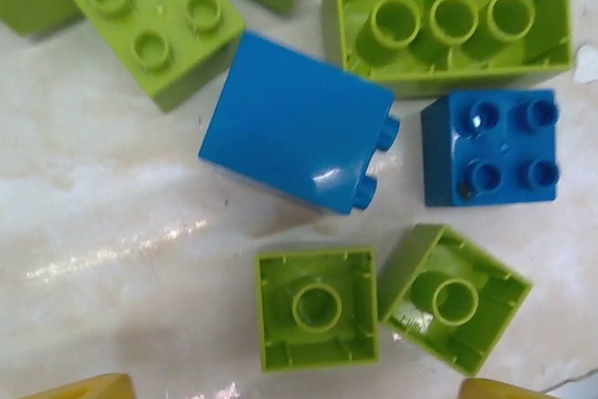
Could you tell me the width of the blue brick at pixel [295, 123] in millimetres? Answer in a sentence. Side to side, the width of the blue brick at pixel [295, 123] is about 38 mm.
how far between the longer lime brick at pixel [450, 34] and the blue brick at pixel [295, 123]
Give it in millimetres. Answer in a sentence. The straight-line distance between the longer lime brick at pixel [450, 34] and the blue brick at pixel [295, 123] is 57 mm.
